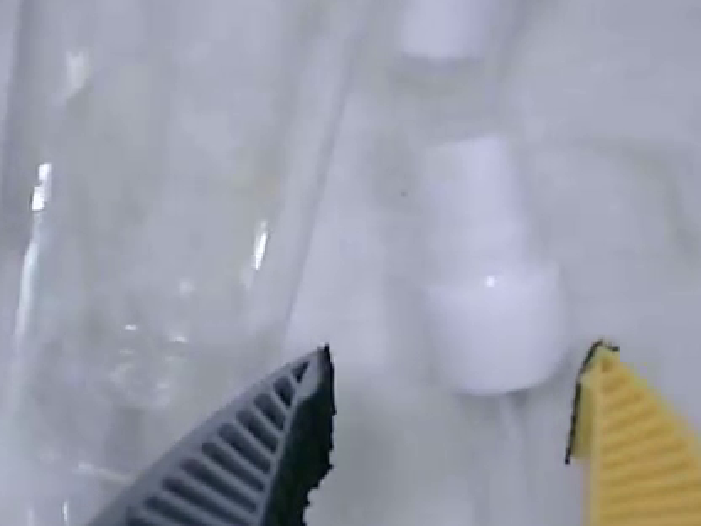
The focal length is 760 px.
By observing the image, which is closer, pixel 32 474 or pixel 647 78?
pixel 647 78

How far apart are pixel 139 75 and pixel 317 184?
0.129 feet

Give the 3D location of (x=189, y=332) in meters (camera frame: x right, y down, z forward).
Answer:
(-0.034, 0.015, 0.162)

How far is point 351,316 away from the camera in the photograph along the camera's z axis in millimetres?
153

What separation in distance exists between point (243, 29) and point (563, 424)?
0.099m

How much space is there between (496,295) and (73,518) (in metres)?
0.117

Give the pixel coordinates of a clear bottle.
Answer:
[174,187]

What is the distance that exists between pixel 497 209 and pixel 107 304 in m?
0.085

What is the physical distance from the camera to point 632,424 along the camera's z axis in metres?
0.105

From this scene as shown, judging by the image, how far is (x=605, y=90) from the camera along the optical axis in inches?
5.19

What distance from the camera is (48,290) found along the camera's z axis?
0.537ft

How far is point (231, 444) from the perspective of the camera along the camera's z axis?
105 mm

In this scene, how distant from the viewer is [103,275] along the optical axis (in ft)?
0.527

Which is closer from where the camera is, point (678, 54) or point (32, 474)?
point (678, 54)

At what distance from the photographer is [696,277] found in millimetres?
140

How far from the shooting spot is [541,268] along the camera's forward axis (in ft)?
0.439

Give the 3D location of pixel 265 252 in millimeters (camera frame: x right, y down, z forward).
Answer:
(-17, -2, 153)
